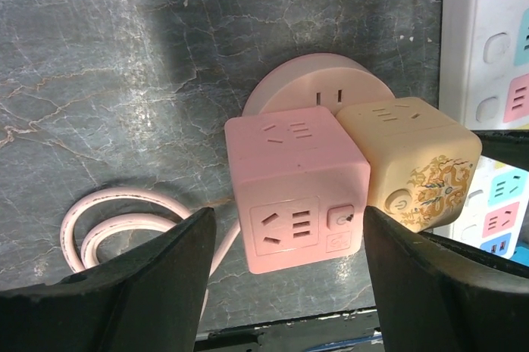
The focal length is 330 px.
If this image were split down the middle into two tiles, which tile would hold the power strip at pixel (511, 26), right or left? right
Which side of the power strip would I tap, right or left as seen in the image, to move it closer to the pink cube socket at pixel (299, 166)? right
